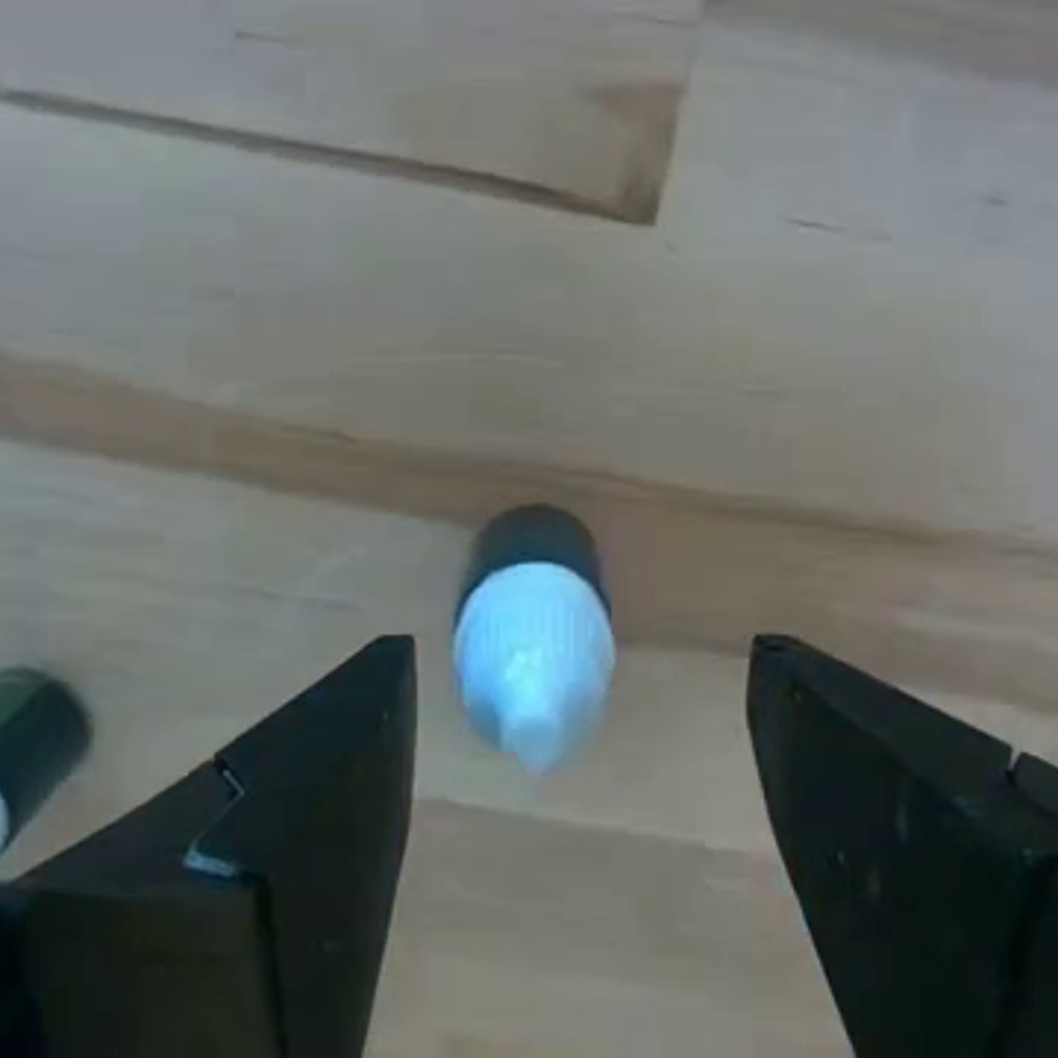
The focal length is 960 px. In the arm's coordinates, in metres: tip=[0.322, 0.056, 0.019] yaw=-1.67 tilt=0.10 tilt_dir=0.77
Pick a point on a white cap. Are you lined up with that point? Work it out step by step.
White cap: at (533, 642)
Going straight down, the gripper lands at: (605, 685)
Gap right in the picture ≈ -0.008 m
Gap up in the picture ≈ 0.007 m
Picture right, in the arm's axes = (cos(yaw), sin(yaw)) = (cos(-1.67), sin(-1.67)) = (-0.099, -0.995)
Picture up, in the arm's axes = (-sin(yaw), cos(yaw)) = (0.995, -0.099)
Move = gap right × picture right + gap up × picture up = -0.008 × (-0.099, -0.995) + 0.007 × (0.995, -0.099) = (0.008, 0.007) m
Goal = tip + move = (0.322, 0.056) + (0.008, 0.007) = (0.330, 0.063) m
Length of the move = √(0.008² + 0.007²) = 0.011 m
Lined up (within 0.02 m)? 0.011 < 0.02, so yes
